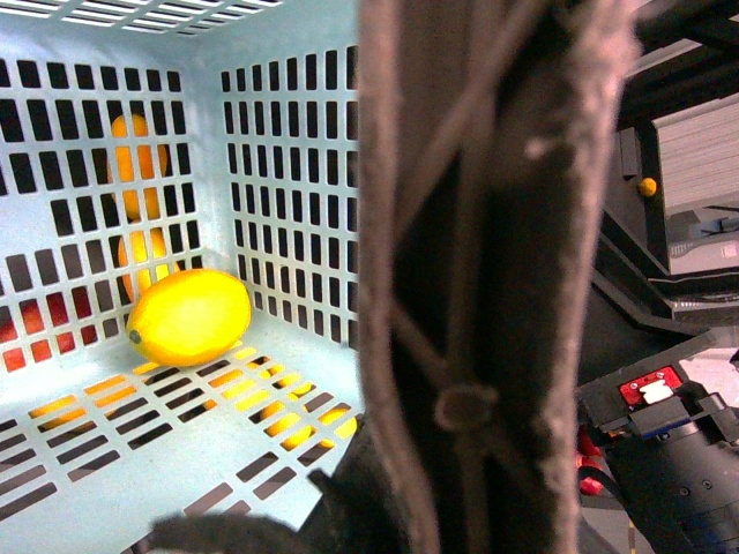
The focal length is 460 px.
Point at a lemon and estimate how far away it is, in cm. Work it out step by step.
Position in the image: (193, 314)
Edges: (129, 317), (249, 317)
Size in the image = 249 - 129 = 120 px
Real size ≈ 7.8 cm
Depth = focal length · real size / size in the image = 460 · 7.8 / 120 = 29.9 cm
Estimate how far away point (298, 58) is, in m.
0.255
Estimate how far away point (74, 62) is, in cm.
25.1
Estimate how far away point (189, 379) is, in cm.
29.7
